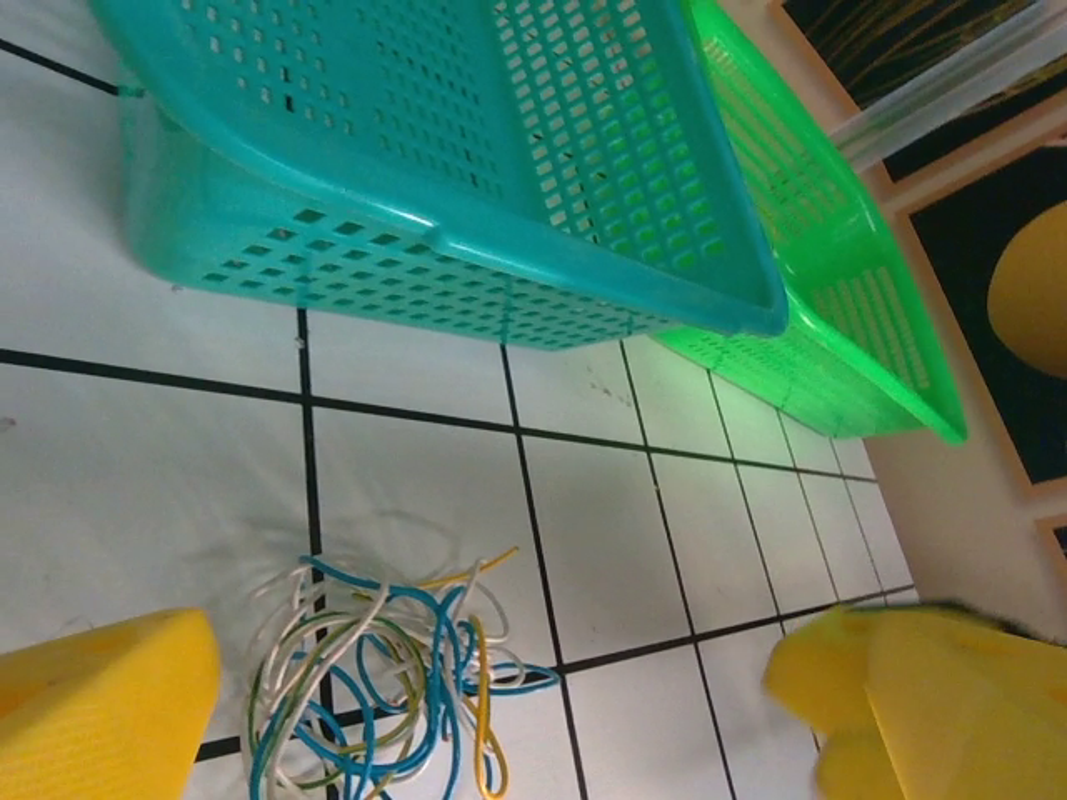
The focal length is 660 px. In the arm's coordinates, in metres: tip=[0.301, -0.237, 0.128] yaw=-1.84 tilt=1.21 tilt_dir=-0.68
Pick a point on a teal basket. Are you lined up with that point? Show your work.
Teal basket: pixel (512, 174)
Going straight down, the gripper lands at: (198, 719)
Gap right in the image ≈ 0.088 m
Gap up in the image ≈ 0.273 m
Image right, in the arm's axes = (cos(yaw), sin(yaw)) = (cos(-1.84), sin(-1.84)) = (-0.266, -0.964)
Image up, in the arm's axes = (-sin(yaw), cos(yaw)) = (0.964, -0.266)
Move = gap right × image right + gap up × image up = 0.088 × (-0.266, -0.964) + 0.273 × (0.964, -0.266) = (0.240, -0.157) m
New position = tip + move = (0.301, -0.237) + (0.240, -0.157) = (0.541, -0.394) m
Length of the move = √(0.240² + (-0.157)²) = 0.287 m
Lined up (within 0.02 m)? 0.287 ≥ 0.02, so no
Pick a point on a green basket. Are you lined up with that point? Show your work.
Green basket: pixel (857, 367)
Going straight down, the gripper lands at: (198, 719)
Gap right in the image ≈ 0.280 m
Gap up in the image ≈ 0.200 m
Image right, in the arm's axes = (cos(yaw), sin(yaw)) = (cos(-1.84), sin(-1.84)) = (-0.266, -0.964)
Image up, in the arm's axes = (-sin(yaw), cos(yaw)) = (0.964, -0.266)
Move = gap right × image right + gap up × image up = 0.280 × (-0.266, -0.964) + 0.200 × (0.964, -0.266) = (0.118, -0.323) m
New position = tip + move = (0.301, -0.237) + (0.118, -0.323) = (0.419, -0.560) m
Length of the move = √(0.118² + (-0.323)²) = 0.344 m
Lined up (within 0.02 m)? 0.344 ≥ 0.02, so no
